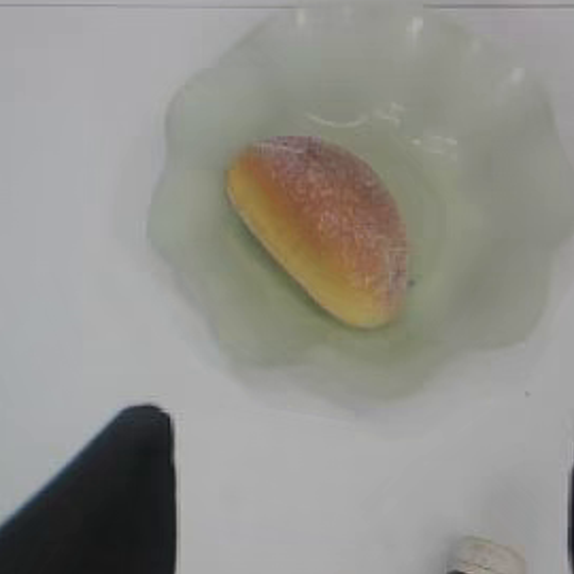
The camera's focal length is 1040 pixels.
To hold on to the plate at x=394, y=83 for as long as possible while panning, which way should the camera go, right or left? right
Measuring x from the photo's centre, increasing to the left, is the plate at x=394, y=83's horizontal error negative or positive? negative
